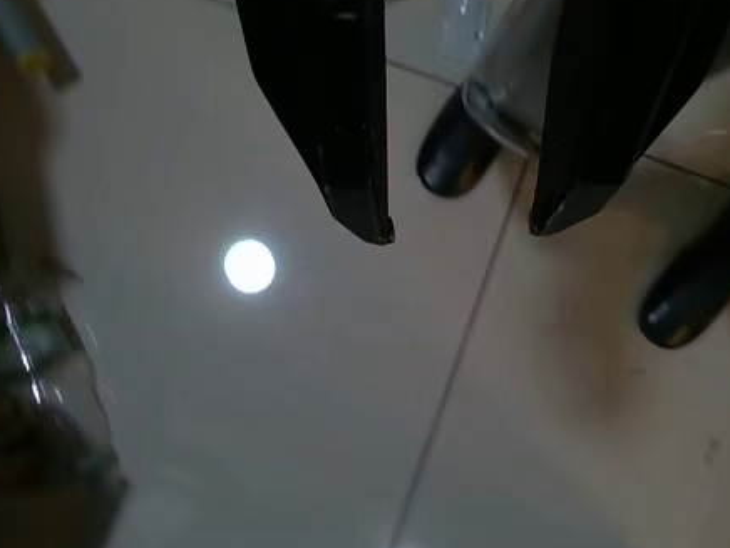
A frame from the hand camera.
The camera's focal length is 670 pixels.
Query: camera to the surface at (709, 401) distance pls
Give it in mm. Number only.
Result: 630
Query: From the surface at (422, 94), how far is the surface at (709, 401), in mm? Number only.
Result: 409
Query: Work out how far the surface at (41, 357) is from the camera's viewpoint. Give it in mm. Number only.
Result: 636
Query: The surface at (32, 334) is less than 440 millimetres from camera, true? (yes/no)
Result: no
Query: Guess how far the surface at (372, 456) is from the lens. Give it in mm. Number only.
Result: 641
